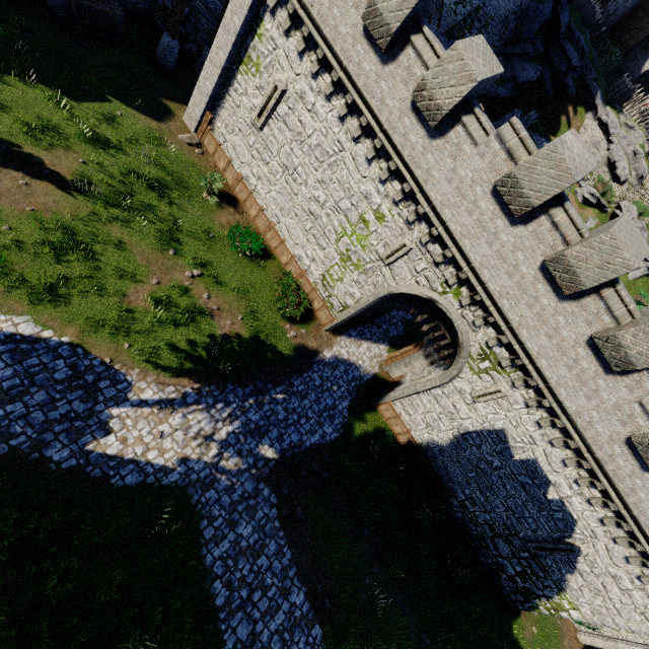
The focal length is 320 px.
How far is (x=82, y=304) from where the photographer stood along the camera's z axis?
10969mm

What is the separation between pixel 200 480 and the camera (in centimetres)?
1111

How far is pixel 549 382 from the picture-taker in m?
12.2

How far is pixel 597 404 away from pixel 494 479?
6.55 meters

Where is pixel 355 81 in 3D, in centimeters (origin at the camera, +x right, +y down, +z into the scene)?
(112, -882, 1179)

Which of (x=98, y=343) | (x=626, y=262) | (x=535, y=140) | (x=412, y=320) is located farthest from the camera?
(x=535, y=140)

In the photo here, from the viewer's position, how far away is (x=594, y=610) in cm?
1567

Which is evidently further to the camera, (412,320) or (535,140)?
(535,140)

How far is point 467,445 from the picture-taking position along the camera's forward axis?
15969 millimetres

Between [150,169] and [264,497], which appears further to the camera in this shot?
[150,169]

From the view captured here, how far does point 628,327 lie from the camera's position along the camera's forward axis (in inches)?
392

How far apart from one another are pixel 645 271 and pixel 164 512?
4686cm

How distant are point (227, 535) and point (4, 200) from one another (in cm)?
1335

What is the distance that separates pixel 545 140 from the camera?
113ft

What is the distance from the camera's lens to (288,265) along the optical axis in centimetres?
1758

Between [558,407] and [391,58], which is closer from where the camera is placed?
[391,58]

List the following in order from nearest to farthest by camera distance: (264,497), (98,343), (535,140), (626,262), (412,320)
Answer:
1. (626,262)
2. (98,343)
3. (264,497)
4. (412,320)
5. (535,140)

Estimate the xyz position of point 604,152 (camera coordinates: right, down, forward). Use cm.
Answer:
(3116, -1910, 3606)

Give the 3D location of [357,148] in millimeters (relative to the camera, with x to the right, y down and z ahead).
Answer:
(1346, -7188, 13258)

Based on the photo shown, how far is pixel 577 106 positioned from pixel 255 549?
49284 millimetres

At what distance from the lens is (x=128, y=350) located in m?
11.3

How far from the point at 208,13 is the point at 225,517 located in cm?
2523

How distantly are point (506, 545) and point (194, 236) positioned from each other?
2218 cm
